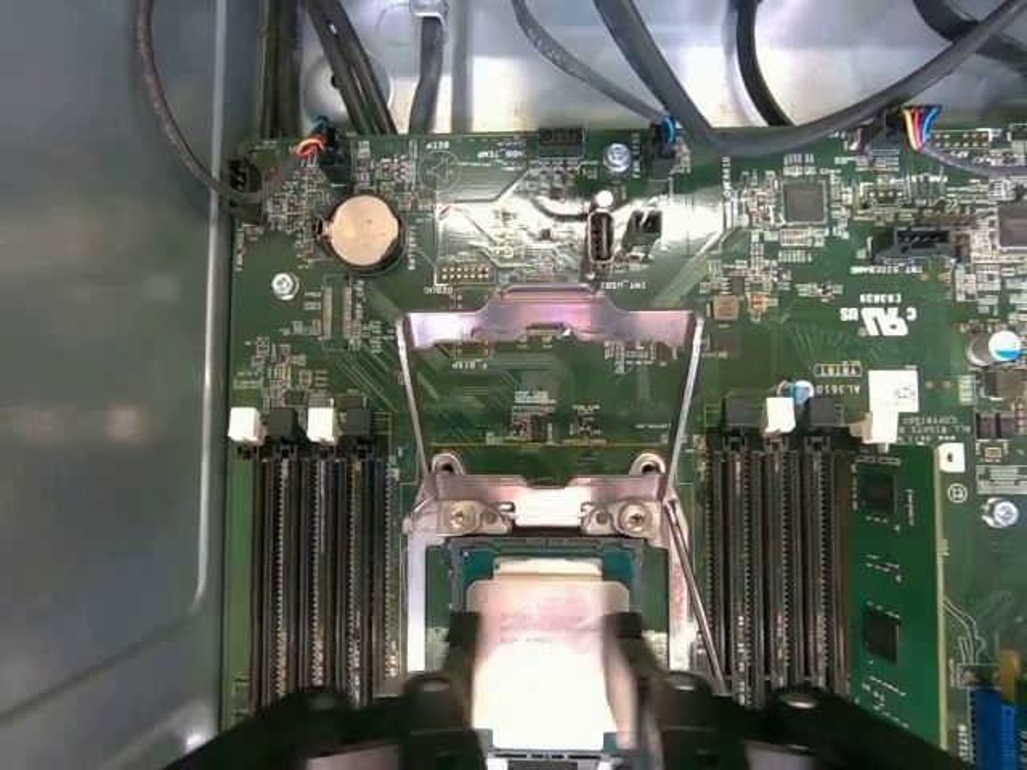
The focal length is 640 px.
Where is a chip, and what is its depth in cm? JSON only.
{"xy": [804, 196], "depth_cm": 17.5}
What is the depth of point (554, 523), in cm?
16.8
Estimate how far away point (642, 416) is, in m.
0.174
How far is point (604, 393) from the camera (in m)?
0.175
